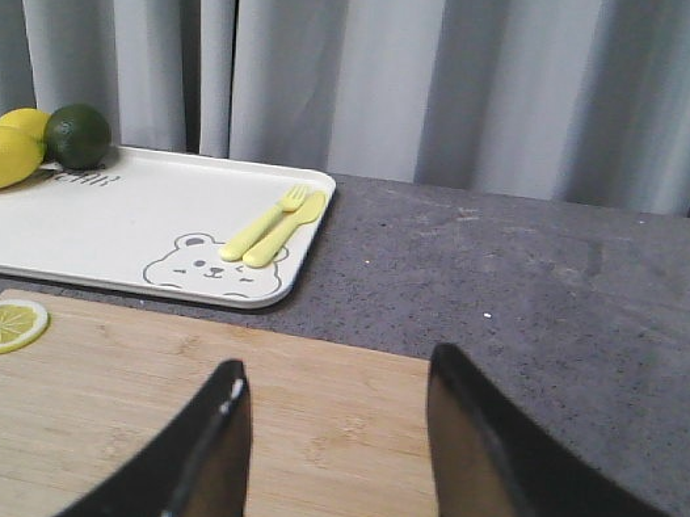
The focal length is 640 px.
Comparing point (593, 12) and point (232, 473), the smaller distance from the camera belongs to point (232, 473).
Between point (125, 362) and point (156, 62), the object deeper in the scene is point (156, 62).
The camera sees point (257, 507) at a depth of 33 cm.
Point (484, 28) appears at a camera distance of 69 cm.
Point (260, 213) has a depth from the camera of 64 cm.
